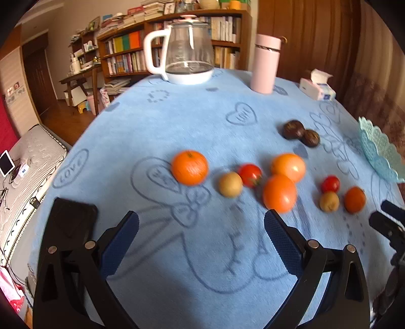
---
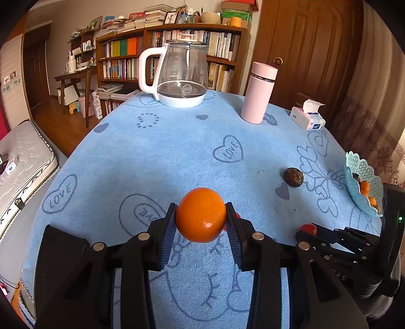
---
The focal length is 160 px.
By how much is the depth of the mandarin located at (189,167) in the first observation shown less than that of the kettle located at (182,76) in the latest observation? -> 19.5 centimeters
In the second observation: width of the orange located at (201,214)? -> 3.6 centimeters
